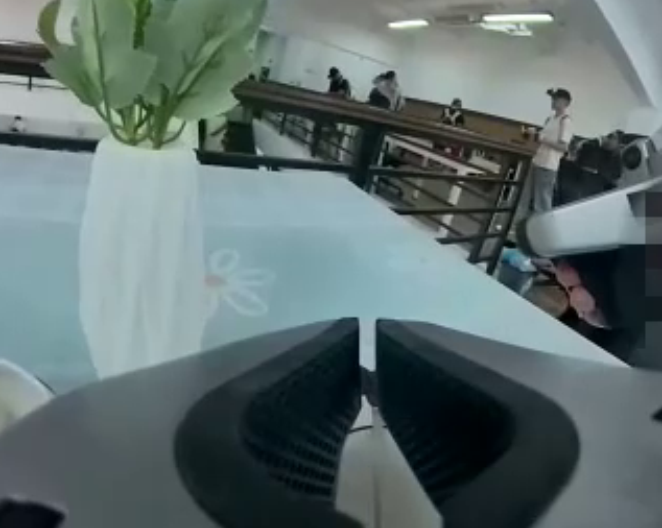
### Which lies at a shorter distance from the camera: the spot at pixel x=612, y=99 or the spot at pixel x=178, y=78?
the spot at pixel x=178, y=78

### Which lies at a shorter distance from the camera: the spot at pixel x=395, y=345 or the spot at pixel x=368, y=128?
the spot at pixel x=395, y=345

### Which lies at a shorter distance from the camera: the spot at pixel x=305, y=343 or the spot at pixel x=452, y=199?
the spot at pixel x=305, y=343

